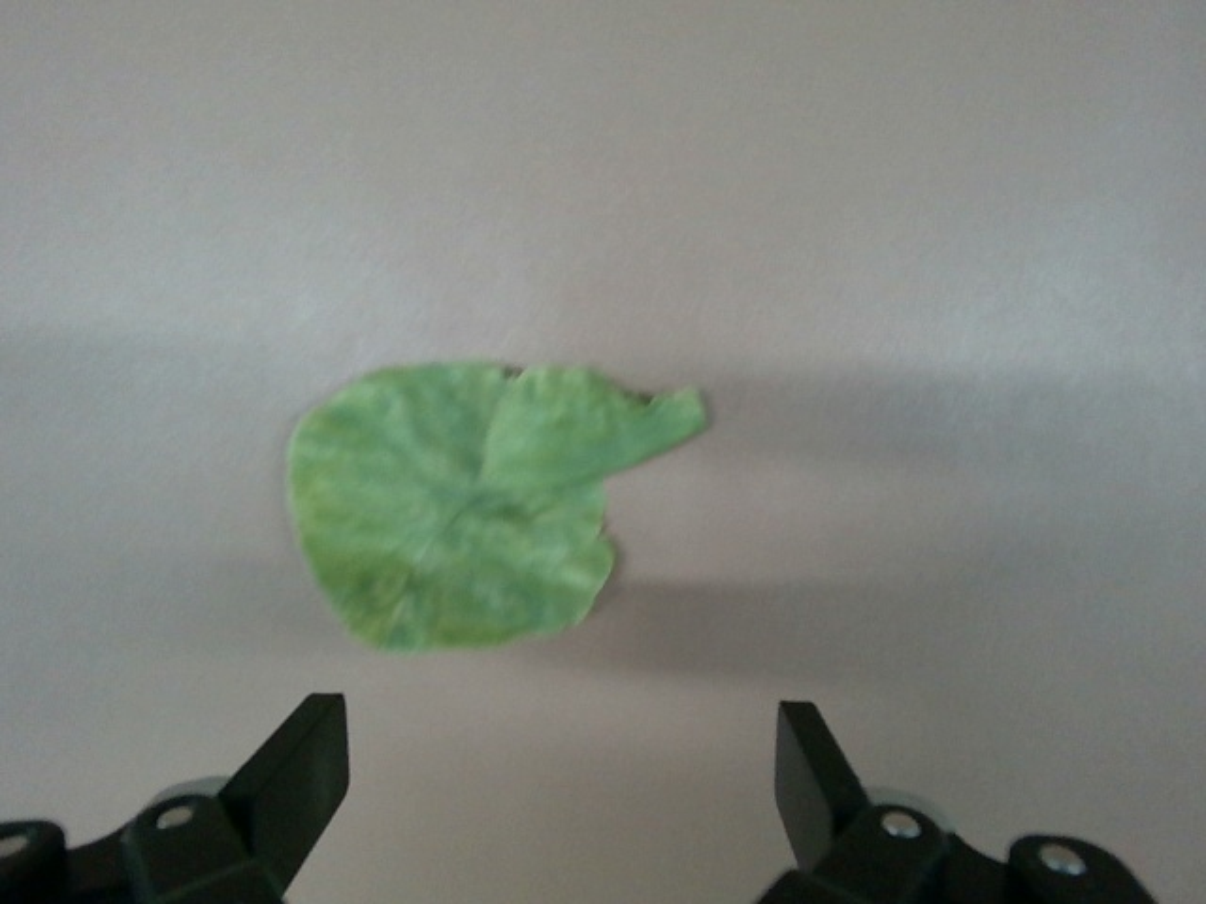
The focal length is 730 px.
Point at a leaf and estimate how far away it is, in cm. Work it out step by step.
Position in the image: (445, 481)
Endpoints: (496, 366), (496, 643)
Apparent span = 643 - 366 = 277 px
Actual span: about 10.1 cm
Depth = focal length * actual span / apparent span = 730 * 10.1 / 277 = 26.6 cm
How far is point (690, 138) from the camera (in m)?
0.25
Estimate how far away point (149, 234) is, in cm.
25.1
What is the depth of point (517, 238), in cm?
25.3
